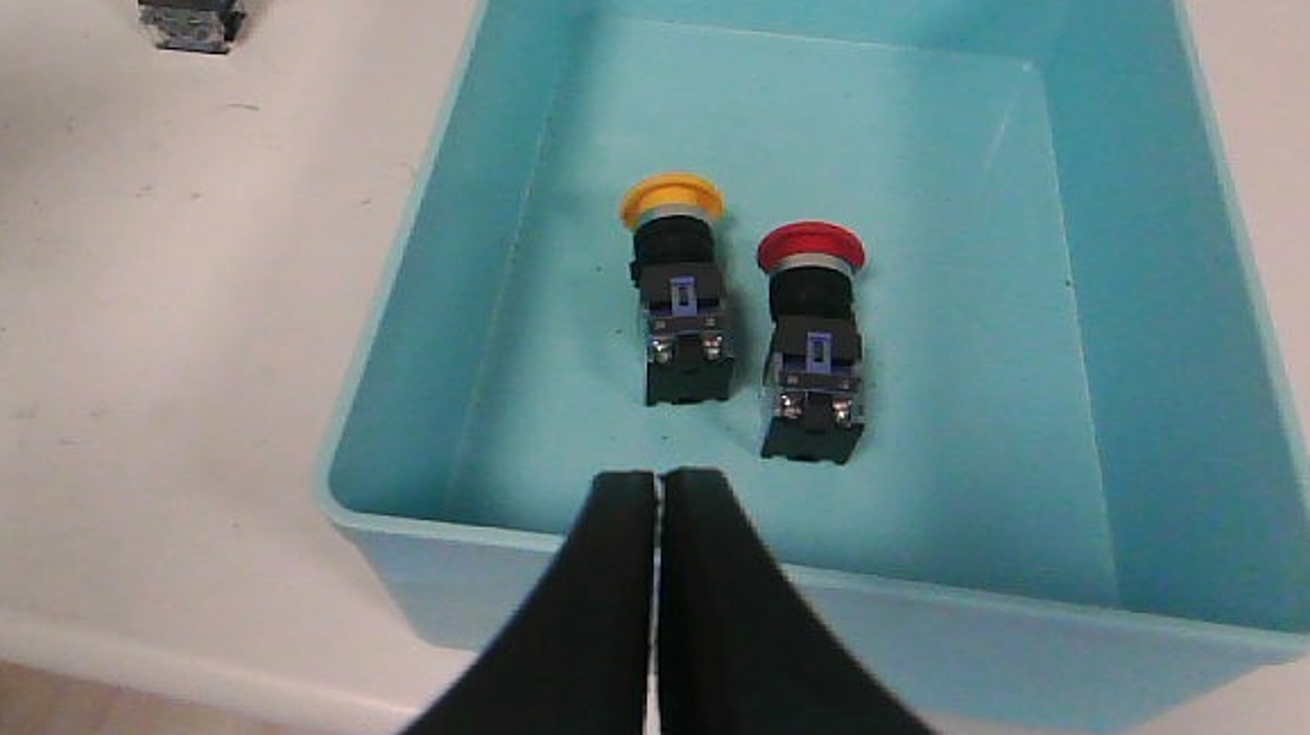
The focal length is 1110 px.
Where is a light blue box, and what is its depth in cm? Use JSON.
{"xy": [505, 105], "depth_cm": 40.3}
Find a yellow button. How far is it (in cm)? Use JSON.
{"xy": [675, 252], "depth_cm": 38.4}
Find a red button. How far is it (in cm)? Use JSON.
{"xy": [808, 313], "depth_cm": 37.0}
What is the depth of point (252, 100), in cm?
48.4
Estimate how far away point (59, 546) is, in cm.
35.8
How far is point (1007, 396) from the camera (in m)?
0.395
